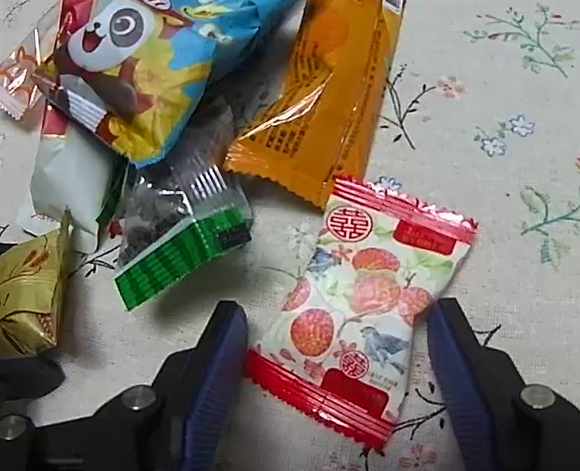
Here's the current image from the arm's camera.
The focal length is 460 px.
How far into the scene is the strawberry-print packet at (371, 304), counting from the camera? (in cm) 11.3 centimetres from the camera.
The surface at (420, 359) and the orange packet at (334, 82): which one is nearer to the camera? That's the surface at (420, 359).
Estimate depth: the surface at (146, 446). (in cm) 7.0 centimetres.
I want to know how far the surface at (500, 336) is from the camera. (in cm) Its depth is about 11.0 centimetres.
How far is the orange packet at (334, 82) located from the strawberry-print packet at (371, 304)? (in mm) Best guess: 70 millimetres.
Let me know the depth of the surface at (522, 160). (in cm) I'd estimate 12.8 centimetres.
